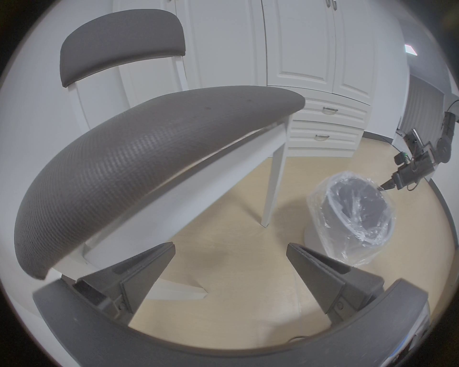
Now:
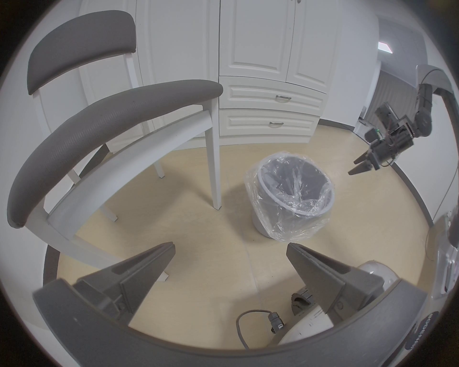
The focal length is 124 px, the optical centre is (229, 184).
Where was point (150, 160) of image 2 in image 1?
[235, 180]
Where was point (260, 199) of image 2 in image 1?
[326, 226]
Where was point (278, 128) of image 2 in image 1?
[324, 141]
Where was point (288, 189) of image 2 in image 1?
[346, 211]
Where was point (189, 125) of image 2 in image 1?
[271, 140]
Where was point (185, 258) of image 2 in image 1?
[228, 277]
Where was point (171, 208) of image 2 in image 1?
[215, 221]
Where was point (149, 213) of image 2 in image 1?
[191, 224]
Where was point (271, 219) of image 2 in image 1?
[335, 247]
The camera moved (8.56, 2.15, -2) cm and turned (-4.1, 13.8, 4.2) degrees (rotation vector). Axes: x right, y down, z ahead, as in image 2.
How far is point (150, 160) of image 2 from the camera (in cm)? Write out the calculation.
Match in image 1: (235, 180)
Lens distortion: too large to triangulate
Estimated depth ≈ 15.8 cm
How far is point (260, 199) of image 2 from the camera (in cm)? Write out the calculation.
Match in image 1: (326, 226)
Lens distortion: too large to triangulate
Estimated depth ≈ 27.7 cm
